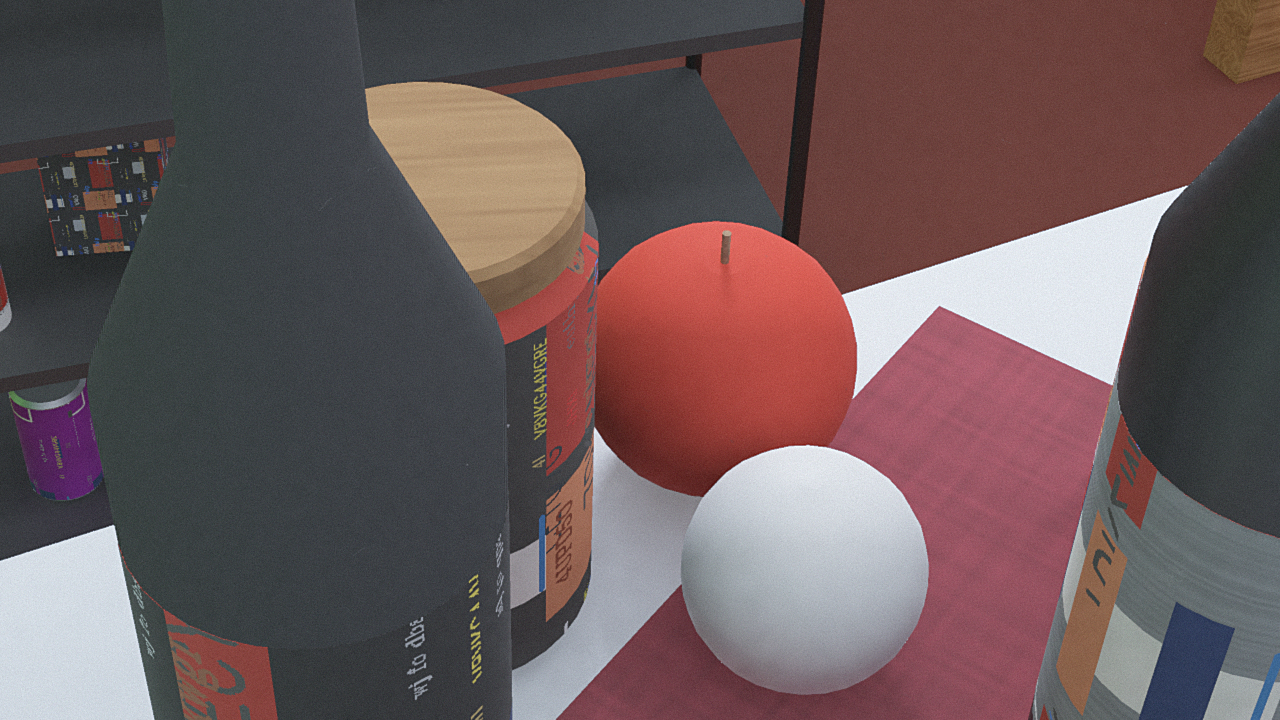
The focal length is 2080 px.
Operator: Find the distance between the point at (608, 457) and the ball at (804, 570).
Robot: approximately 12.1 centimetres
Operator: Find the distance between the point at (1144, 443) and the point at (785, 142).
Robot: approximately 190.1 centimetres
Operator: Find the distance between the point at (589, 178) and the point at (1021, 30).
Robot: approximately 82.8 centimetres
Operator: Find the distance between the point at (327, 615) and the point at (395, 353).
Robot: approximately 5.3 centimetres
